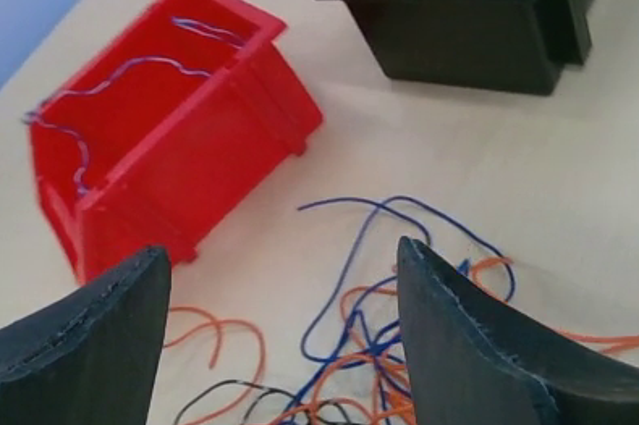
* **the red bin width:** 12.9cm.
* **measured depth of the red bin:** 32.0cm.
